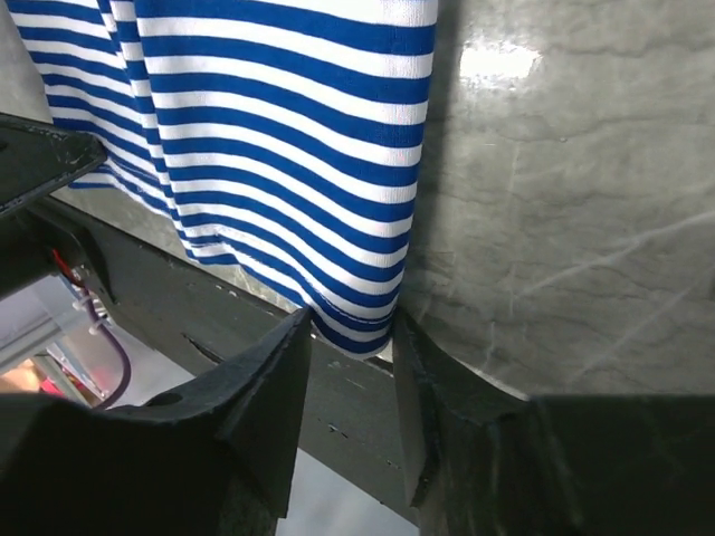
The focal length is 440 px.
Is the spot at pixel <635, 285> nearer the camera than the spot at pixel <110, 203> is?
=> yes
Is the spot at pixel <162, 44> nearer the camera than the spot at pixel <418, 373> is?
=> no
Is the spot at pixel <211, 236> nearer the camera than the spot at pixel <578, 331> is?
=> no
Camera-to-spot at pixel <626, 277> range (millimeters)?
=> The camera is 95 millimeters from the spot at pixel <626, 277>.
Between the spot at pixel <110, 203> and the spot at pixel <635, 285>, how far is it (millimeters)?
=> About 271 millimeters.
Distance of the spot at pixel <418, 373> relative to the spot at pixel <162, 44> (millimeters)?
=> I'd say 112 millimeters.
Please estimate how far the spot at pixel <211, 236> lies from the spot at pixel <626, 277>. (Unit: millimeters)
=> roughly 139 millimeters
